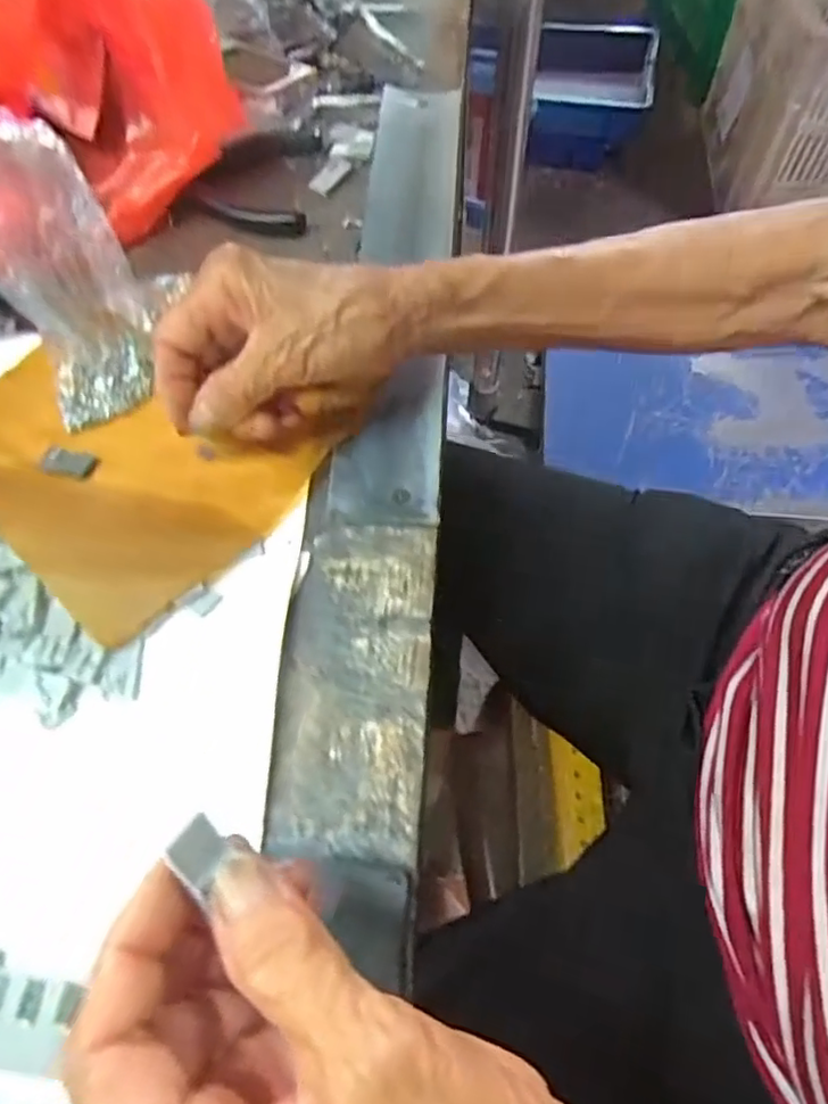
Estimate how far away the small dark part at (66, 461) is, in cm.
32.5
